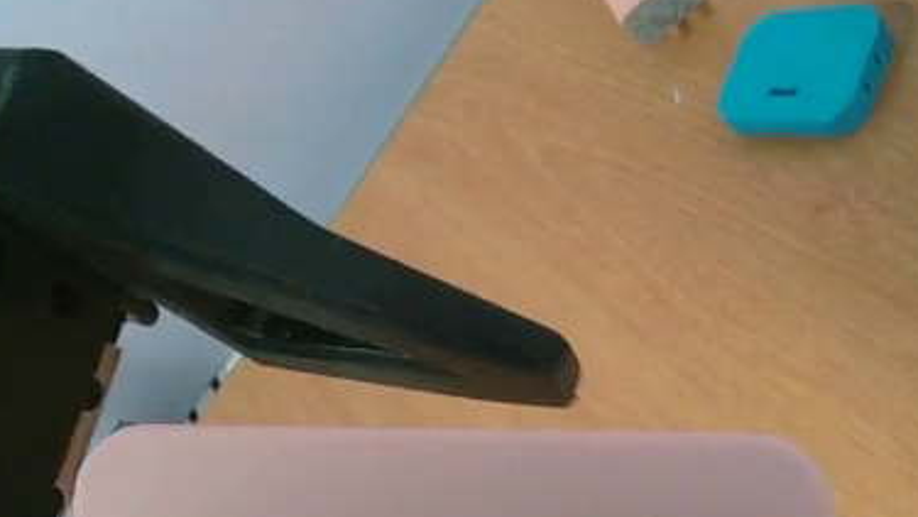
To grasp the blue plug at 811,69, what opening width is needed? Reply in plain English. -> Something like 2.6 inches.
